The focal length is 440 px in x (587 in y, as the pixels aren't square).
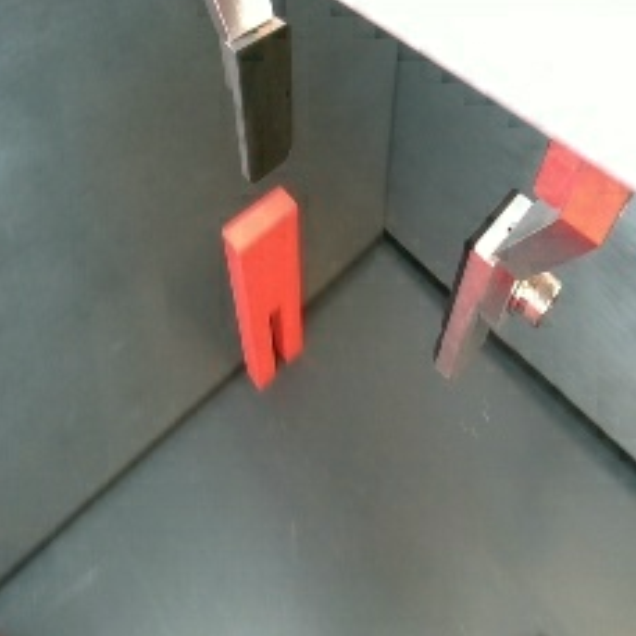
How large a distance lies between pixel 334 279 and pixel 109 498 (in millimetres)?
194

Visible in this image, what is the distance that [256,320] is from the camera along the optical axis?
259mm

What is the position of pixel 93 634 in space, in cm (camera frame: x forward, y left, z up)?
(22.9, 12.0, -12.7)

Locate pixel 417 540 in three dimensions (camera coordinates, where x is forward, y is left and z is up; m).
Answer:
(0.252, -0.059, -0.098)

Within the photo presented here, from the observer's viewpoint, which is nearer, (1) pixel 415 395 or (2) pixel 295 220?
(2) pixel 295 220

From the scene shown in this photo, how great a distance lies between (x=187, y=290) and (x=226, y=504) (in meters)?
0.10

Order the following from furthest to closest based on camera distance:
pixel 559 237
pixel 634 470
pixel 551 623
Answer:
pixel 634 470 → pixel 551 623 → pixel 559 237

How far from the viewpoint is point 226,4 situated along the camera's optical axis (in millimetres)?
110

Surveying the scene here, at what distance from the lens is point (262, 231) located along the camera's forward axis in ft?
0.74

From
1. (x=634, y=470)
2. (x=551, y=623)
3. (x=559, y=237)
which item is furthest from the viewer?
(x=634, y=470)

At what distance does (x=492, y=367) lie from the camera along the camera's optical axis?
0.31 m

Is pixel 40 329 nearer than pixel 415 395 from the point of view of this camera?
Yes

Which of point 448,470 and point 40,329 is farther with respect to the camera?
point 448,470

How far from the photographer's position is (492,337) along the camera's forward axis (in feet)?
1.05

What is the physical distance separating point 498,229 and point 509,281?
10 millimetres

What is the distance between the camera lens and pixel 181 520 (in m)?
0.26

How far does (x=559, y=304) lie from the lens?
288 mm

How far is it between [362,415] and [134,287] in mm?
156

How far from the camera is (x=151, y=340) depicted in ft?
0.89

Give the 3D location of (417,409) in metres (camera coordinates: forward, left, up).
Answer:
(0.292, -0.067, -0.046)

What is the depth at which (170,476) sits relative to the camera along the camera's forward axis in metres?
0.27

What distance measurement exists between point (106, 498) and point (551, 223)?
0.875 feet

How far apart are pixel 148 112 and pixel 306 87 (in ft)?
0.37
